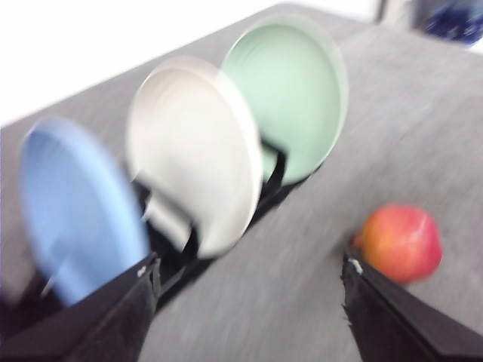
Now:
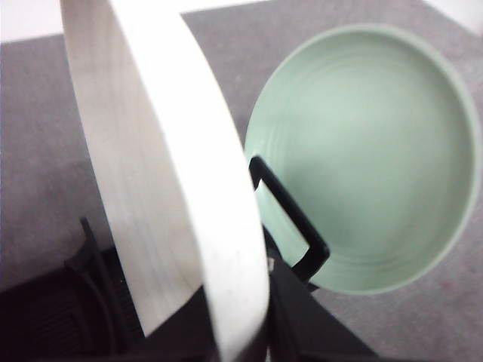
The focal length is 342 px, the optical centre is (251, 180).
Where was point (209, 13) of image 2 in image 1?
[158, 59]
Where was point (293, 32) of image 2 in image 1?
[223, 54]
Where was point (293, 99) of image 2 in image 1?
[236, 81]
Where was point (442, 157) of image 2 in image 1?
[325, 76]
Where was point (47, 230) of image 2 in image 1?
hidden
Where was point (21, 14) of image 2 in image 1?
[25, 93]
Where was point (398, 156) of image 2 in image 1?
[305, 87]
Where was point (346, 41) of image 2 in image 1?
[255, 35]
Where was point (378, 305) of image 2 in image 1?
[332, 189]
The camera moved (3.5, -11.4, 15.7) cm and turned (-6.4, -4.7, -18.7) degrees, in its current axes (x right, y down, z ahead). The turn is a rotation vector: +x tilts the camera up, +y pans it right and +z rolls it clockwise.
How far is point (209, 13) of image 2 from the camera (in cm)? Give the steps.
In image 1: (158, 59)
Lens distortion: small
Corrected for the turn = (158, 59) rotated by (6.4, 4.7, 18.7) degrees = (234, -3)
Parallax in x = 234 - 209 = 25 px
Pixels from centre = 234 - 251 = -17 px
Depth = (focal length × move right - pixels from centre × move ahead) / parallax = (342 × 3.5 - (-17) × 15.7) / 25 = (1197 - (-266.9)) / 25 = 1463.9 / 25 = 58.6 cm
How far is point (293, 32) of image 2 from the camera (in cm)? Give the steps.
In image 1: (223, 54)
Lens distortion: small
Corrected for the turn = (223, 54) rotated by (6.4, 4.7, 18.7) degrees = (300, 11)
Parallax in y = 11 - 32 = -21 px
Pixels from centre = 11 - 180 = -169 px
Depth = (focal length × move down - pixels from centre × move ahead) / parallax = (342 × (-11.4) - (-169) × 15.7) / (-21) = (-3898.8 - (-2653.3)) / (-21) = -1245.5 / (-21) = 59.3 cm
